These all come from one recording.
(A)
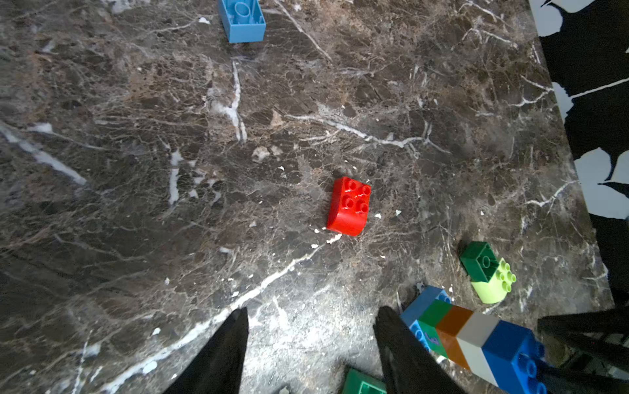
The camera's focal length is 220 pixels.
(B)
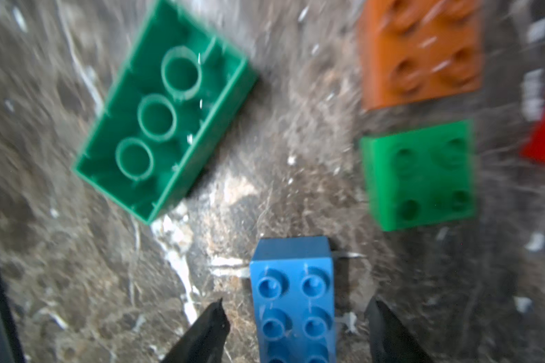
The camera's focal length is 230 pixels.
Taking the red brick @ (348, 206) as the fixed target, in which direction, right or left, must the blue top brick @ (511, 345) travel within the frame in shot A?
left

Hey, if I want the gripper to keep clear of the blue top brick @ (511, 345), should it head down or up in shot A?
up

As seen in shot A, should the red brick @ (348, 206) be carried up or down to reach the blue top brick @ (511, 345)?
down

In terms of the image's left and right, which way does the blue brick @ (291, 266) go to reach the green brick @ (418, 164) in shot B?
right

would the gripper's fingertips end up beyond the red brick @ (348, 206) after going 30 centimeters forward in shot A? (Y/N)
Y.

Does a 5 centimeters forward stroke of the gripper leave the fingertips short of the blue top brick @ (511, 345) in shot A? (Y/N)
N.

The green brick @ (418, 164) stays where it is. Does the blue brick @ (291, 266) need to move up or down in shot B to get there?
up

